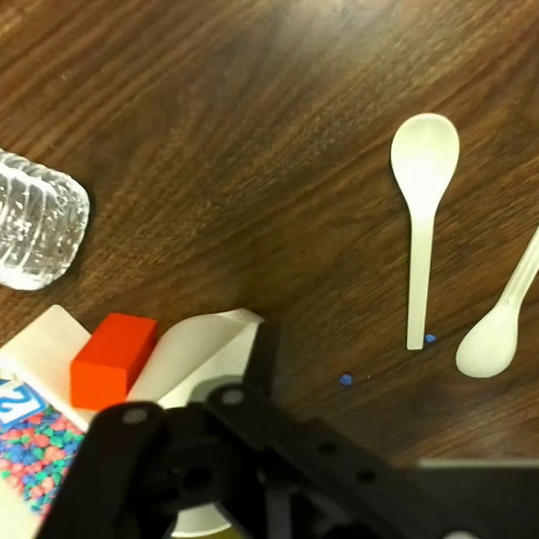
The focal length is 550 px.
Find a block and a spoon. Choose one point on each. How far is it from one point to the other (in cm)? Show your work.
Block: at (109, 360), depth ≈ 29.5 cm
Spoon: at (426, 144), depth ≈ 30.4 cm
Offset in the image plane ≈ 20.8 cm
Depth offset = 30.4 - 29.5 = 0.9 cm
Straight-line distance = √(offset in the image plane² + depth offset²) = √(20.8² + 0.9²) = 20.8 cm
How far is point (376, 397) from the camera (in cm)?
37.0
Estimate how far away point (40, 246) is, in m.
0.285
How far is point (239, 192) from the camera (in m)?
0.314
